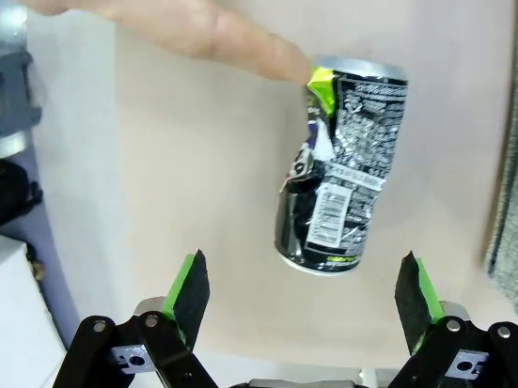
viewer distance to the can @ (340, 169) (millimeters) = 162
gripper opening for the can @ (340, 169) (millimeters) = 47
